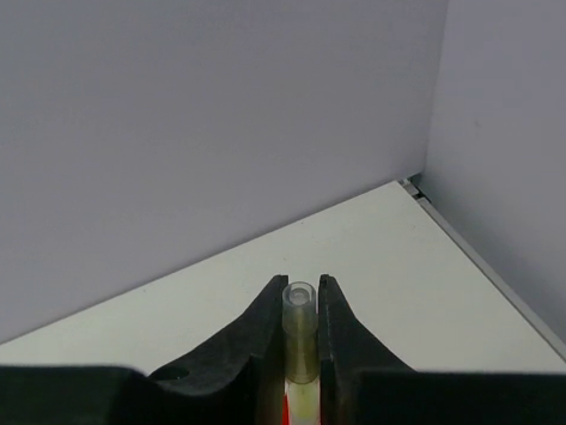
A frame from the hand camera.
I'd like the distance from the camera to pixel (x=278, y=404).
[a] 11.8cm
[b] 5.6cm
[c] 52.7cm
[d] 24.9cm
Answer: [a]
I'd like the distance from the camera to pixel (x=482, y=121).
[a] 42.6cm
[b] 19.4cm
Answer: [a]
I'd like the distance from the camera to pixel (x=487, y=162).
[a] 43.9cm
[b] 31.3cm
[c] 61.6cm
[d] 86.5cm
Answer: [a]
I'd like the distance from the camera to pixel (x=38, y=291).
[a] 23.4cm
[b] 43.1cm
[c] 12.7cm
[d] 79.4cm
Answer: [b]
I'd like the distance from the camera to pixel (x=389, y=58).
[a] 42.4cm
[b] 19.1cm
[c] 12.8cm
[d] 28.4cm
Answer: [a]
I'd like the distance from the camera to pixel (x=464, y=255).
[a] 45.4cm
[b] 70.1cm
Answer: [a]
